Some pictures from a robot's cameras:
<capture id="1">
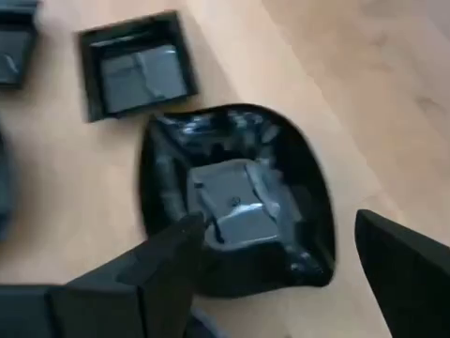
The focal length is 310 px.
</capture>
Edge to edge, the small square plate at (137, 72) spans 0.06m.
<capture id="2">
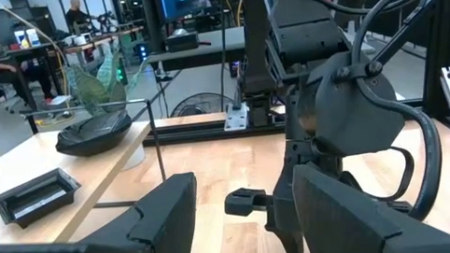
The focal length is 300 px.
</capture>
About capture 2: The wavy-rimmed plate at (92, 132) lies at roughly 0.36m from the camera.
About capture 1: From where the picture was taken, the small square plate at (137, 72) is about 0.19m away.
